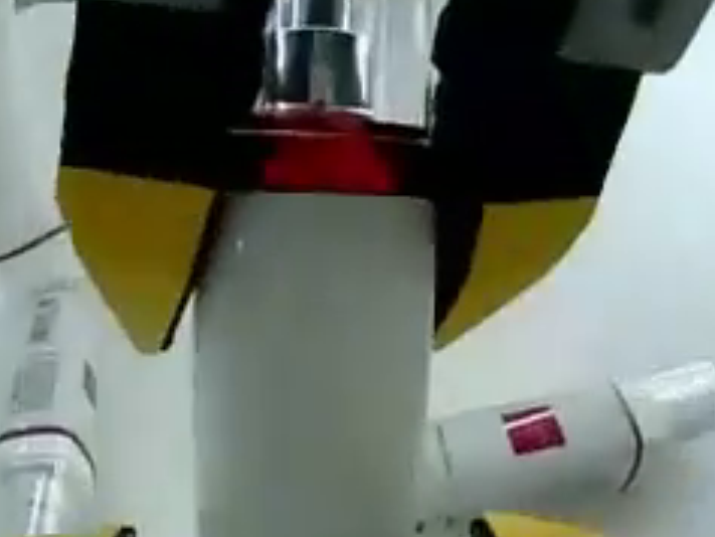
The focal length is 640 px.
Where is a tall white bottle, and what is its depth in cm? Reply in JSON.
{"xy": [294, 469], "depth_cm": 9.5}
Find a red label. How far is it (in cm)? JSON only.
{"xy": [535, 432], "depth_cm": 15.9}
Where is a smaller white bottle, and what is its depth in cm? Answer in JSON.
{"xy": [37, 420], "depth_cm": 18.2}
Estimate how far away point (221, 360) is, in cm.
9.9
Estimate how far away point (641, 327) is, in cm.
22.1
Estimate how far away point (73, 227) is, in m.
0.085
